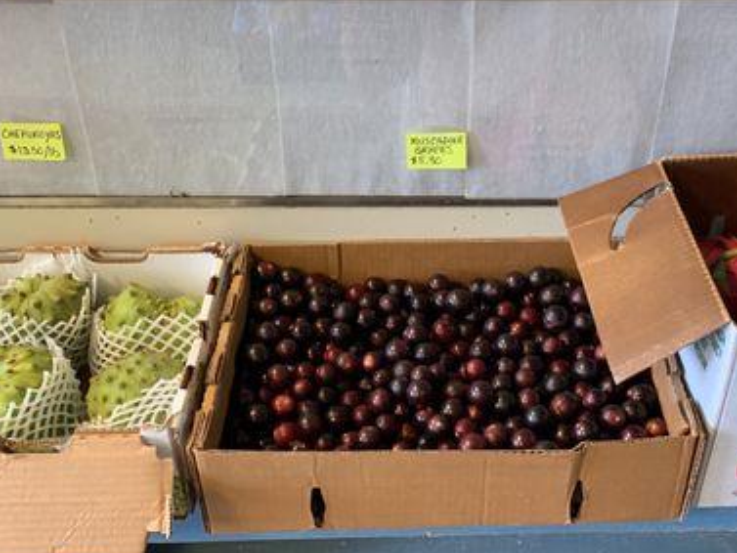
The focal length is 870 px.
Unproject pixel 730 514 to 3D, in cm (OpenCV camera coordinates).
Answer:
(51, 34, 119)

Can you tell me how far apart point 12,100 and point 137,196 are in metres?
0.23

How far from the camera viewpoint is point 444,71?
131cm

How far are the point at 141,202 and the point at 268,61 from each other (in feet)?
1.13

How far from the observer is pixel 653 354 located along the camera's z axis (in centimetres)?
98

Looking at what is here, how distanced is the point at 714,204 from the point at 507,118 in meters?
0.35

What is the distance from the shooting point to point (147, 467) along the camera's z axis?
1082 millimetres

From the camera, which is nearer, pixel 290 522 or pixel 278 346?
pixel 290 522

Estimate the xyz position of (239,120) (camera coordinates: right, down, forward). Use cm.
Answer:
(-20, -24, 138)

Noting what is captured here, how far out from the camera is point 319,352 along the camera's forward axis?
1.39m

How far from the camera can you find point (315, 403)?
1.28 m

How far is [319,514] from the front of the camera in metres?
1.17

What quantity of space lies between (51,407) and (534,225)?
2.67 feet

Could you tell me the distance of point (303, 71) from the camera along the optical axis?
4.33ft

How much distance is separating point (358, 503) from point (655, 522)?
42cm

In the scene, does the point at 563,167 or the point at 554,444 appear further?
the point at 563,167

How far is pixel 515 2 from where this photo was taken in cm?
123

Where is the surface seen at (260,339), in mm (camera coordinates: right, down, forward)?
(-167, 98, 1383)

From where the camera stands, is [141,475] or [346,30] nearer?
[141,475]

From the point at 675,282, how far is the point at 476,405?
0.36 metres

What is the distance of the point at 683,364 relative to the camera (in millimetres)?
1179
